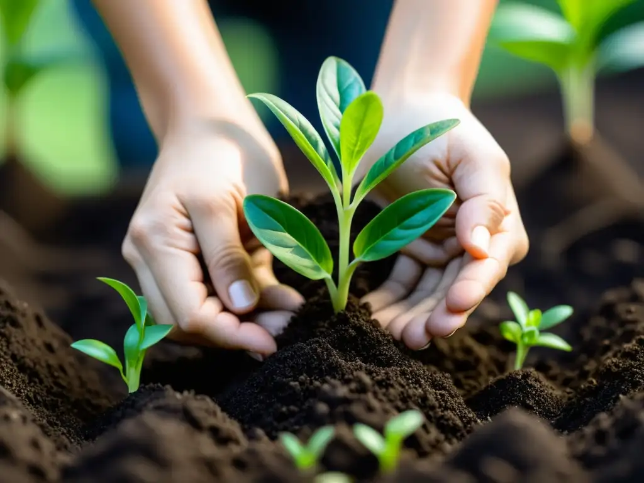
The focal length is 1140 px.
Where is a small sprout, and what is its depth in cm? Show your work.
Location: (349, 148)
Edges: (334, 309), (353, 69)
Size in pixels = √((353 − 334)² + (309 − 69)²) = 241 px
True size ≈ 16.0 cm
Distance from the camera = focal length × true size / size in pixels = 1140 × 16.0 / 241 = 75.7 cm
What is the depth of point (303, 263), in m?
0.76
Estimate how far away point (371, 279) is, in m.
0.88
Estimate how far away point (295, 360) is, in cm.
74.3
